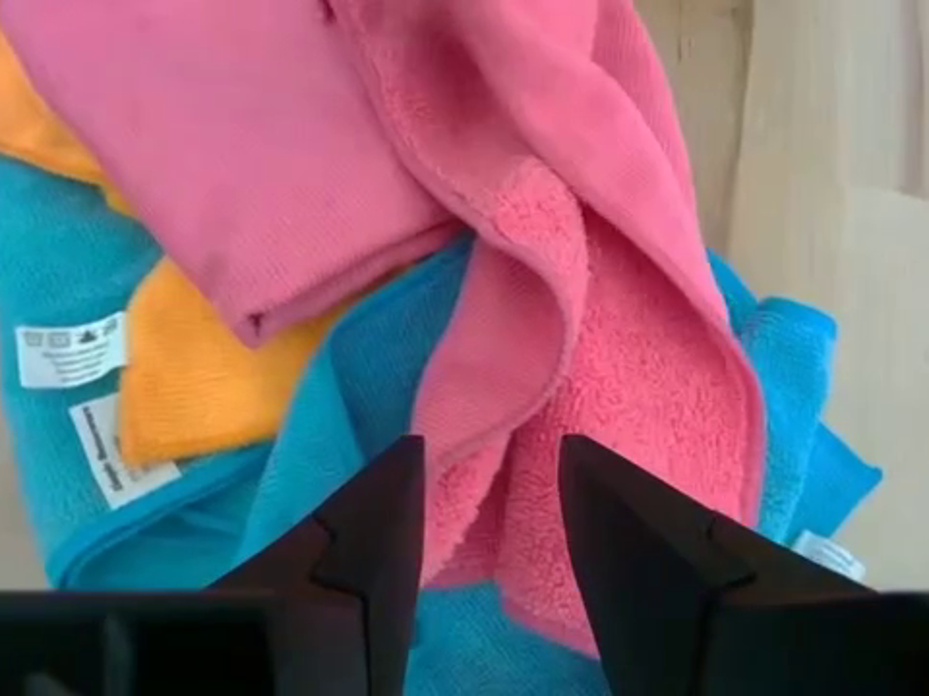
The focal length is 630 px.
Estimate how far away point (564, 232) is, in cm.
16.9
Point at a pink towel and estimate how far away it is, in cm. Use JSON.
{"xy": [204, 89], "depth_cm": 19.5}
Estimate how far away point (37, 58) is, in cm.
19.3
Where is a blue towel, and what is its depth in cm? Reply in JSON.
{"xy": [819, 480], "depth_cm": 21.6}
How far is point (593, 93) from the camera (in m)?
0.185
